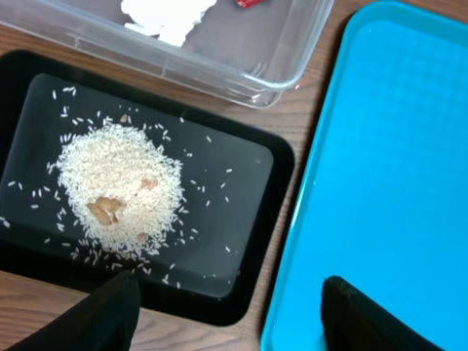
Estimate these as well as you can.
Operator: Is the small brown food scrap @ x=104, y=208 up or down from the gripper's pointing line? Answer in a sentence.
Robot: It's down in the gripper's frame.
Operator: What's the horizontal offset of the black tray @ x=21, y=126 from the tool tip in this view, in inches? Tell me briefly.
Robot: Looks like 7.8 in to the left.
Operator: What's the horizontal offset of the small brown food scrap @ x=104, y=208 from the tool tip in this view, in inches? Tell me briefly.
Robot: Looks like 4.9 in to the left.
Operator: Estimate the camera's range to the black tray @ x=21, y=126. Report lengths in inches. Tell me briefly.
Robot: Around 11.7 in.
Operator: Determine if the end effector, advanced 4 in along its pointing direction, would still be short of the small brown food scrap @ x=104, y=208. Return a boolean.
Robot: true
